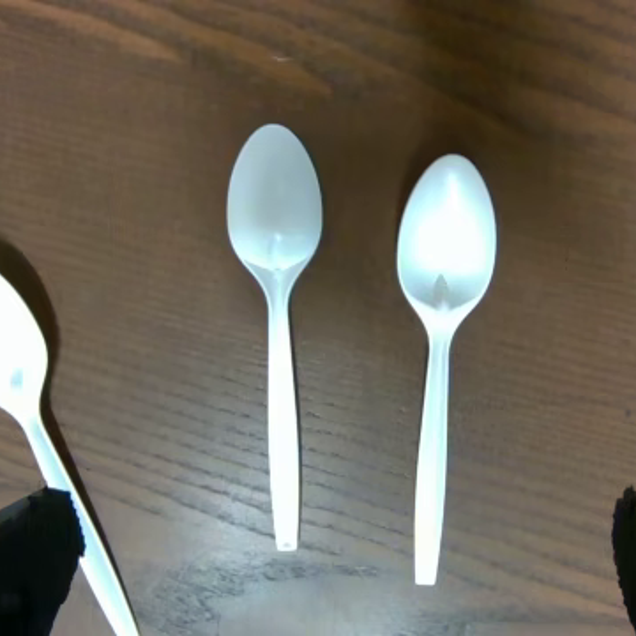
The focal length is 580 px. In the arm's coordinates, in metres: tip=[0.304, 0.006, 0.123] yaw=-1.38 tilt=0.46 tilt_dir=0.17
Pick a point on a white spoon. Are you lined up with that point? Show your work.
White spoon: at (272, 188)
Going straight down, the gripper lands at: (331, 403)
Error right in the picture ≈ -0.022 m
Error up in the picture ≈ 0.085 m
Picture right, in the arm's axes = (cos(yaw), sin(yaw)) = (cos(-1.38), sin(-1.38)) = (0.190, -0.982)
Picture up, in the arm's axes = (-sin(yaw), cos(yaw)) = (0.982, 0.190)
Move = error right × picture right + error up × picture up = -0.022 × (0.190, -0.982) + 0.085 × (0.982, 0.190) = (0.079, 0.038) m
Goal = tip + move = (0.304, 0.006) + (0.079, 0.038) = (0.383, 0.044) m
Length of the move = √(0.079² + 0.038²) = 0.088 m
Lined up (within 0.02 m)? 0.088 ≥ 0.02, so no
